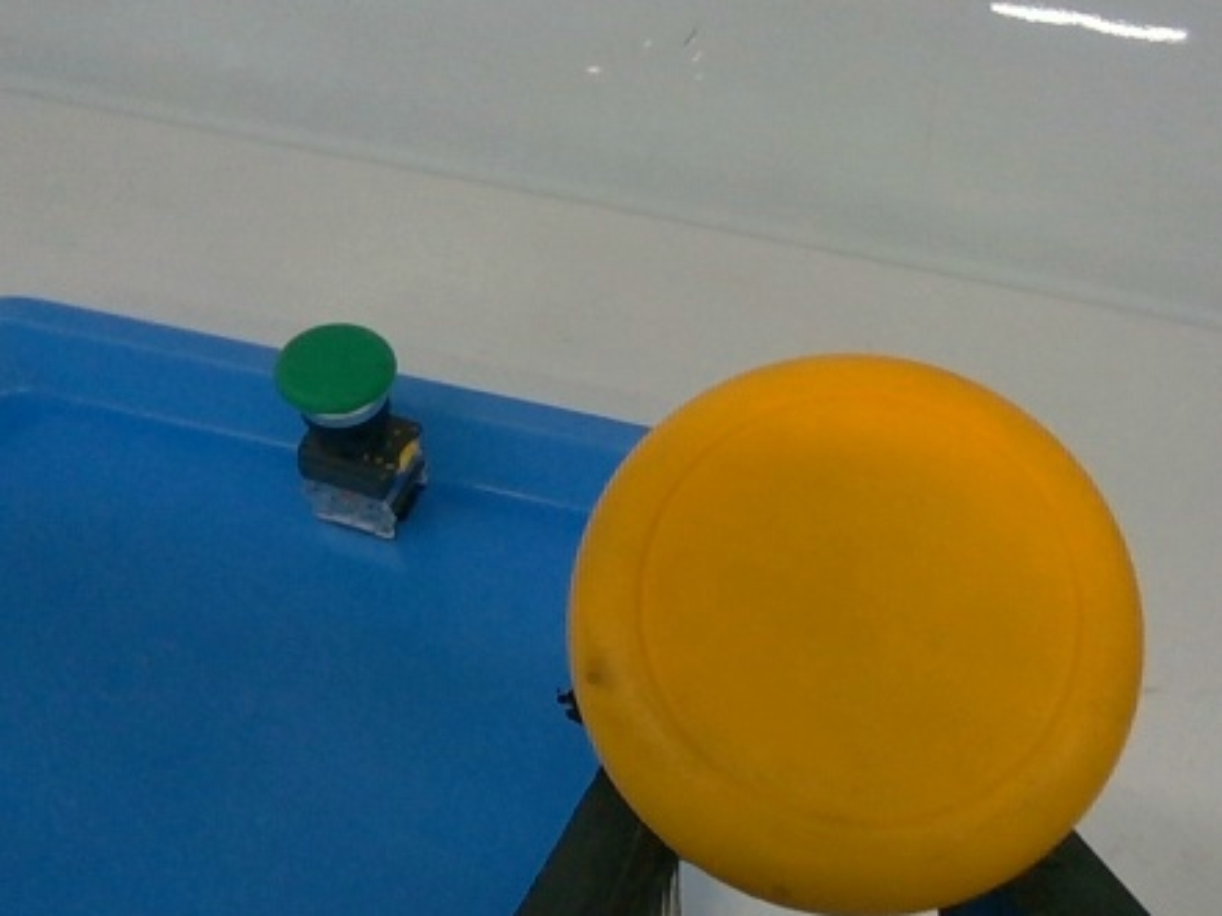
Estimate the yellow button at (859, 624)'s real width, not how big it looks in the image.
37 mm
Does the green button at (337, 368) measure less than 88 mm from side to side? Return a boolean.
True
Give me the depth of the green button at (337, 368).
348 mm
distance camera the yellow button at (859, 624)
69 mm
